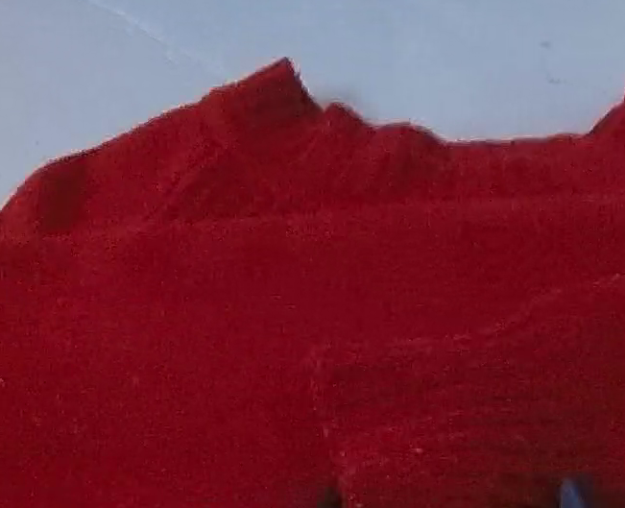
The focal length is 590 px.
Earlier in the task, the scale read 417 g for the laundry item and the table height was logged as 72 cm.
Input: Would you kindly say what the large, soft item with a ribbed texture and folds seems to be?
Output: It appears to be a knitted garment, such as a sweater.
Input: Between the spot at pixel (412,157) and the red knit sweater at (456,318), how far is it? Reply in plain English.
Output: The distance is about 0.068 metres.
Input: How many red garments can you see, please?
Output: There is one red garment in view.
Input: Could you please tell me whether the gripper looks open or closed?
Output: It appears to be open, as the two dark tips at the bottom edge are well apart.
Input: Which is nearer to us in this shot, the spot at pixel (77,248) or the red knit sweater at (456,318)? Reply in plain English.
Output: The red knit sweater at (456,318).
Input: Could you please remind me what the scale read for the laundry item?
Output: The scale read 417 g for the laundry item.
